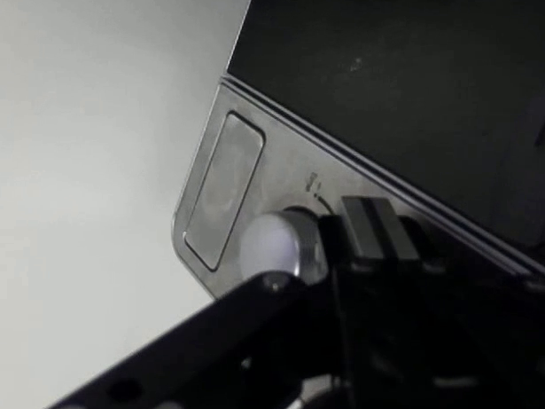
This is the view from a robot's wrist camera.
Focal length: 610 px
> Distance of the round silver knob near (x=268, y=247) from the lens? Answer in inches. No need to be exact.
8
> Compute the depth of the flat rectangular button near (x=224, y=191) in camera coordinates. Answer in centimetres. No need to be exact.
24
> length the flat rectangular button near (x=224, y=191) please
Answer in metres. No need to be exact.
0.06
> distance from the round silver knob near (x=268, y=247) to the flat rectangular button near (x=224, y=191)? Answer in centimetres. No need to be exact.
5
